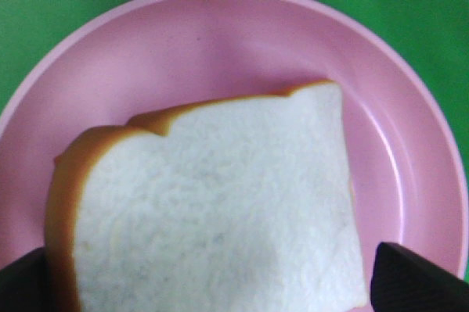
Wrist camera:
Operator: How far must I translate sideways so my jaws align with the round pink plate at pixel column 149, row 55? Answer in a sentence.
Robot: Seen from the wrist camera, the round pink plate at pixel column 149, row 55 is offset from the fingertips by 0.028 metres left.
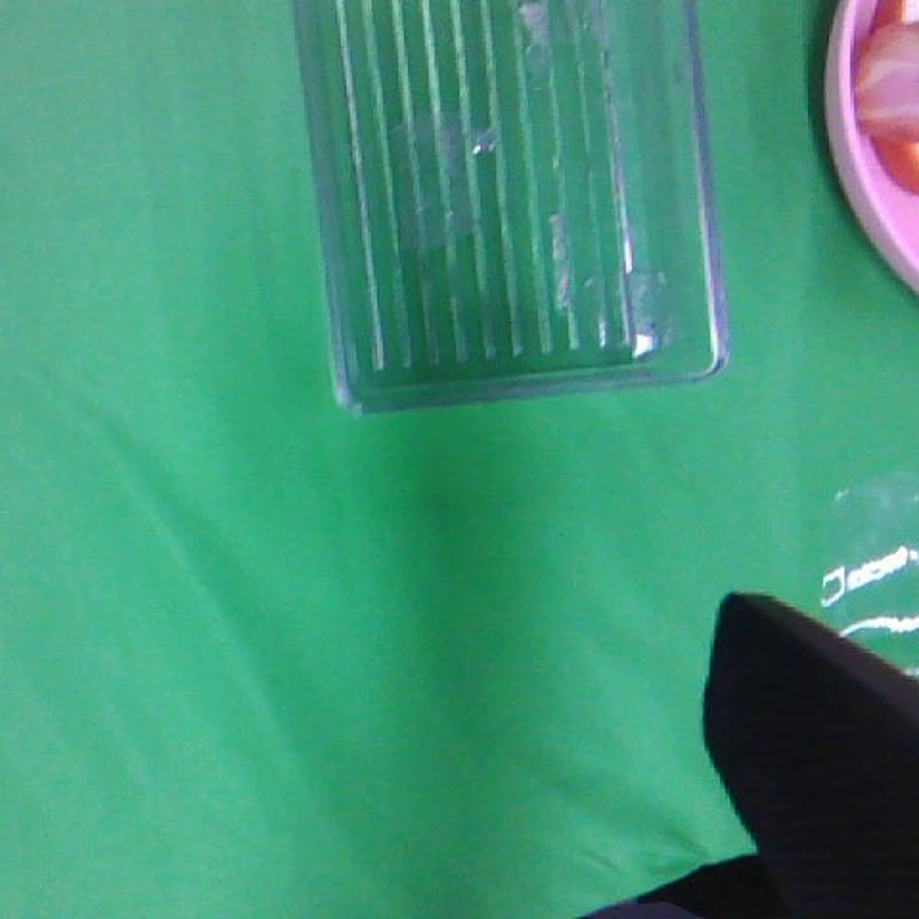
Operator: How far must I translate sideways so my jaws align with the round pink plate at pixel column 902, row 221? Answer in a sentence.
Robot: Seen from the wrist camera, the round pink plate at pixel column 902, row 221 is offset from the fingertips by 0.214 metres right.
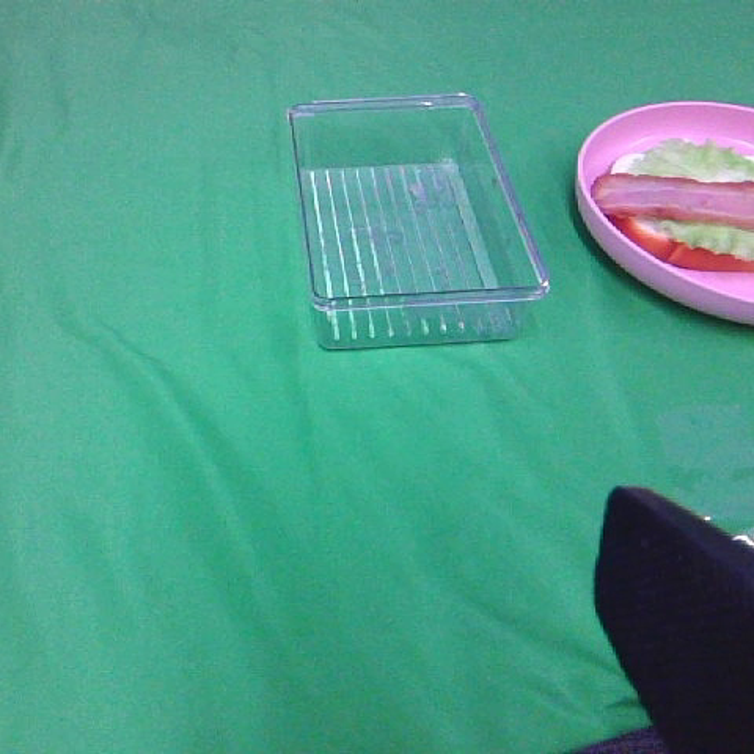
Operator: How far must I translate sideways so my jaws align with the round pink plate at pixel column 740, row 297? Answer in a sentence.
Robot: Seen from the wrist camera, the round pink plate at pixel column 740, row 297 is offset from the fingertips by 0.264 metres right.
